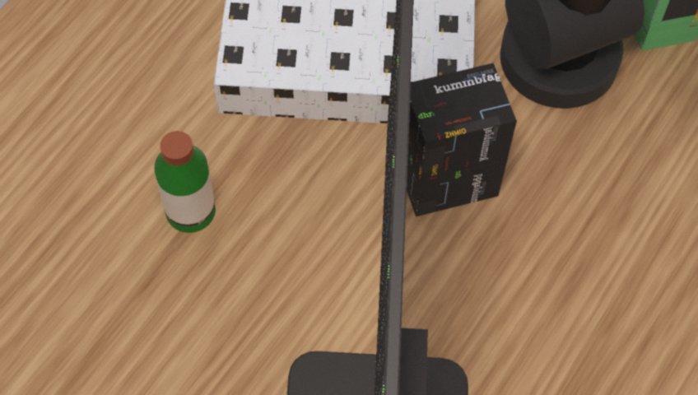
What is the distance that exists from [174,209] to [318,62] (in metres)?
0.217

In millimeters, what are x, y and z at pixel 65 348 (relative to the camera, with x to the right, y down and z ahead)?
(-272, 145, 1216)

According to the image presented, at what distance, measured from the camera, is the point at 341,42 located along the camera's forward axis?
131.7 cm

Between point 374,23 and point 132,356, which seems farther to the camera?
point 374,23

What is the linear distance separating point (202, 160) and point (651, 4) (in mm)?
501

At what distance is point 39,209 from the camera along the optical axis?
1.286 meters

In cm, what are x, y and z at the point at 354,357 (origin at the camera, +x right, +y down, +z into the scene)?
(0.5, 15.2, 120.5)

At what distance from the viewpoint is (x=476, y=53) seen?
138.1 cm

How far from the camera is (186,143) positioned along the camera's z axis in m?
1.172

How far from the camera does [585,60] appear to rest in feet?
4.333

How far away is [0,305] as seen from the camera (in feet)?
4.056

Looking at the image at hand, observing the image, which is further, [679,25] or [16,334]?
[679,25]

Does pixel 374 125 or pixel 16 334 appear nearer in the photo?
pixel 16 334

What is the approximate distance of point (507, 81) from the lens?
1.365 m

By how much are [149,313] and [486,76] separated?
1.301 feet

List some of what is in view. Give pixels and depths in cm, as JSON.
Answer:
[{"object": "bottle", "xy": [184, 183], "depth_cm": 119.1}]

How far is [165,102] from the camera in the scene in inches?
53.05

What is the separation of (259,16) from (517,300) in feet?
1.309
